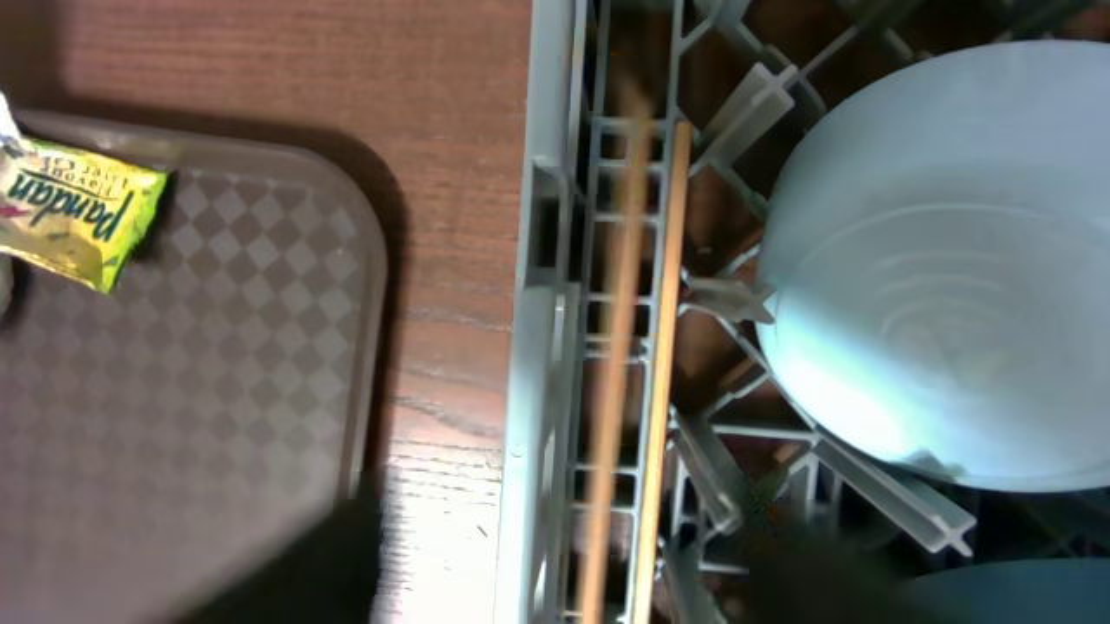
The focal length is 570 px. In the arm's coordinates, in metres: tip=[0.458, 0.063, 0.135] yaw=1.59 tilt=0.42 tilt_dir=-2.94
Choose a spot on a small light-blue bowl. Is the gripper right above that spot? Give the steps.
Small light-blue bowl: pixel (939, 276)
Where the gripper would land: (572, 415)
Error right in the image ≈ 0.085 m
Error up in the image ≈ 0.042 m
Image right, in the arm's axes = (cos(yaw), sin(yaw)) = (cos(1.59), sin(1.59)) = (-0.019, 1.000)
Image up, in the arm's axes = (-sin(yaw), cos(yaw)) = (-1.000, -0.019)
Move = error right * image right + error up * image up = 0.085 * (-0.019, 1.000) + 0.042 * (-1.000, -0.019) = (-0.044, 0.084) m
New position = tip + move = (0.458, 0.063) + (-0.044, 0.084) = (0.414, 0.147) m
Distance to move = sqrt((-0.044)^2 + 0.084^2) = 0.095 m
Lined up (within 0.02 m)? 0.095 >= 0.02, so no
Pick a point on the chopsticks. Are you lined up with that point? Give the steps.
Chopsticks: pixel (616, 347)
Where the gripper would land: (572, 415)
Error right in the image ≈ 0.015 m
Error up in the image ≈ 0.018 m
Image right, in the arm's axes = (cos(yaw), sin(yaw)) = (cos(1.59), sin(1.59)) = (-0.019, 1.000)
Image up, in the arm's axes = (-sin(yaw), cos(yaw)) = (-1.000, -0.019)
Move = error right * image right + error up * image up = 0.015 * (-0.019, 1.000) + 0.018 * (-1.000, -0.019) = (-0.018, 0.015) m
New position = tip + move = (0.458, 0.063) + (-0.018, 0.015) = (0.440, 0.078) m
Distance to move = sqrt((-0.018)^2 + 0.015^2) = 0.023 m
Lined up (within 0.02 m)? 0.023 >= 0.02, so no
